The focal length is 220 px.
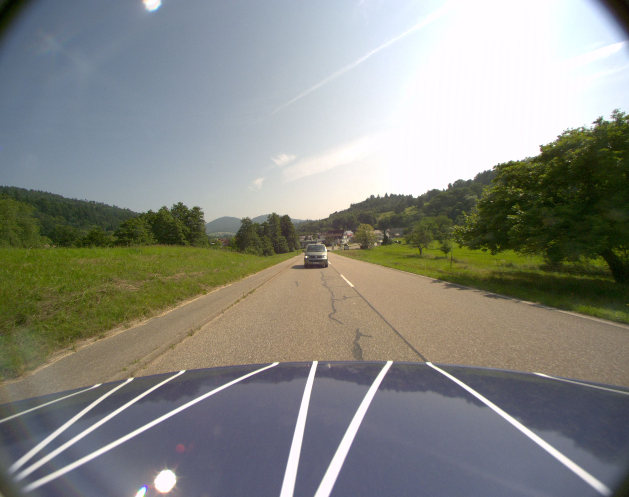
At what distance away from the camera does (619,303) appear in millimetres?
5690

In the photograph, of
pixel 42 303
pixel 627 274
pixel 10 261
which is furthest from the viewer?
pixel 627 274

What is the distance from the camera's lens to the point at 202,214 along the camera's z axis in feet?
225

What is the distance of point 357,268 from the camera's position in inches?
672

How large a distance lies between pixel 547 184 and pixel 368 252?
69.8m

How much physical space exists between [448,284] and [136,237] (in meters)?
63.8

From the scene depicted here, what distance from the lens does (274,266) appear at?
2003 cm

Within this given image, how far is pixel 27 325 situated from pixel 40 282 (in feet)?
6.10

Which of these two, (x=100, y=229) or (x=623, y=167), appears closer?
(x=623, y=167)

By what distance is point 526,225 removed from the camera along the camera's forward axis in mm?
7309

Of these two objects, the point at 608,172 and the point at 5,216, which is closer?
the point at 608,172

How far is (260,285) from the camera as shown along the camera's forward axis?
991 centimetres

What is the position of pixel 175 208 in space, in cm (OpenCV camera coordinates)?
(-4297, -1309, 6753)

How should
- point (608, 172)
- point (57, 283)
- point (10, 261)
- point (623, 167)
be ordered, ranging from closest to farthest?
1. point (57, 283)
2. point (10, 261)
3. point (623, 167)
4. point (608, 172)

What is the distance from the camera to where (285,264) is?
858 inches

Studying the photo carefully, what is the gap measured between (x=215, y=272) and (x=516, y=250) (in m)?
13.0

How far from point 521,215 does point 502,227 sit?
3.33ft

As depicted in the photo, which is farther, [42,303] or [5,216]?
[5,216]

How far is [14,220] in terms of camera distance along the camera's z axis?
48.0 meters

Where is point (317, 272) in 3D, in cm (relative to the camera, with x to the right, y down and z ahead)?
(12, 146, 1469)

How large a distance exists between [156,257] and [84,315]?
575cm

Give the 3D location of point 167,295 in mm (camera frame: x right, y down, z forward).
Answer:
(-4397, 1308, 6557)

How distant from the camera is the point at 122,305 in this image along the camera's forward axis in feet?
17.3
